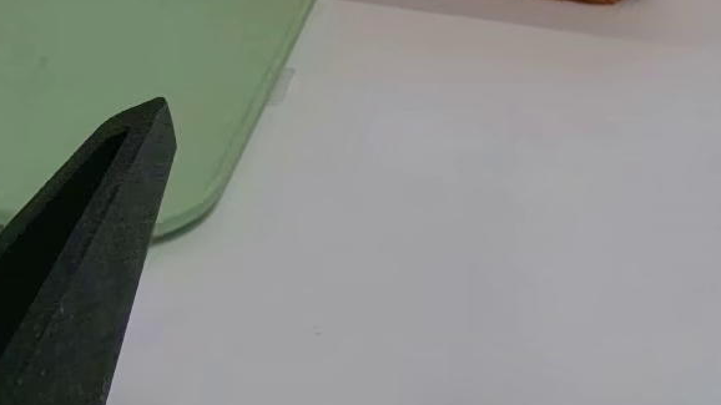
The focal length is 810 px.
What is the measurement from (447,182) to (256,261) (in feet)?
0.286

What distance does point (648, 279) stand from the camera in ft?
0.962

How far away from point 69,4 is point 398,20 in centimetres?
17.1

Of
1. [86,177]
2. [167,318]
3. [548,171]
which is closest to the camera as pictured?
[86,177]

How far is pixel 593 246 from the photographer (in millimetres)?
305

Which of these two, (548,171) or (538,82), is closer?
(548,171)

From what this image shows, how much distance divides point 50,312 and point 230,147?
9.74 inches

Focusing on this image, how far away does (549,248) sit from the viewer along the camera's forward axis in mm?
302

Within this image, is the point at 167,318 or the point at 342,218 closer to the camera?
the point at 167,318

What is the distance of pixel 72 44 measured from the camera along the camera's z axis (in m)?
0.389

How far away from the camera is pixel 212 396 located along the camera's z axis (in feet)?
0.799

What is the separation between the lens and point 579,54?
1.390 ft

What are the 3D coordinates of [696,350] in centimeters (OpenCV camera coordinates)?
(11.3, 5.0, 26.8)

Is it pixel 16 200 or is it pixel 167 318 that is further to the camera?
pixel 16 200

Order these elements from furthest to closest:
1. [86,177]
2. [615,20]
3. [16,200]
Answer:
[615,20] > [16,200] > [86,177]

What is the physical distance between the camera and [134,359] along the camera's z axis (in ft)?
0.829

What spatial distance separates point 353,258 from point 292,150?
0.068m

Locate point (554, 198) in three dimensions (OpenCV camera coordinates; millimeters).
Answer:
(79, -2, 326)

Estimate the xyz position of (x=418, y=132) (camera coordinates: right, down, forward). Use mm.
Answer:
(26, -31, 355)

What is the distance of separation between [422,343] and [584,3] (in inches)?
11.35

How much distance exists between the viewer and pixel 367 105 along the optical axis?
370 mm

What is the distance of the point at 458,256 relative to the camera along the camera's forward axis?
0.296m

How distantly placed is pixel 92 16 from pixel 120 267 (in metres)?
0.343
